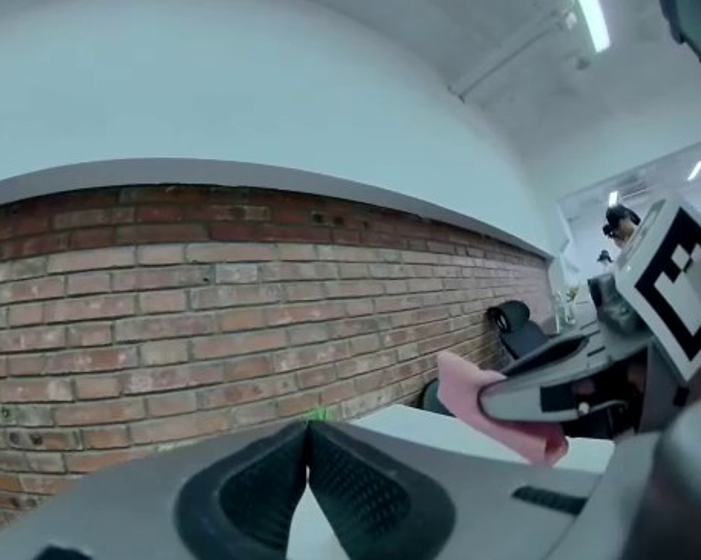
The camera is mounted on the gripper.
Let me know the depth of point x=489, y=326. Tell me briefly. Point x=489, y=326 appears at a camera distance of 118.8cm.
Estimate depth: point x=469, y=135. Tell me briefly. The camera sees point x=469, y=135 at a depth of 152.0cm.
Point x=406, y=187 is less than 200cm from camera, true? Yes
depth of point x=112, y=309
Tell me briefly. From the lens, point x=112, y=309 is about 33.6cm away.
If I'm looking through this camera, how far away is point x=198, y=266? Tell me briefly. From where the picture was taken, point x=198, y=266 is about 47.6cm away.
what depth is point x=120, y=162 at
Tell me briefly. The depth of point x=120, y=162 is 31.2cm.
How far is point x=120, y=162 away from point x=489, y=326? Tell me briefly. The vector from point x=120, y=162 to point x=489, y=326 has a length of 158.8cm.
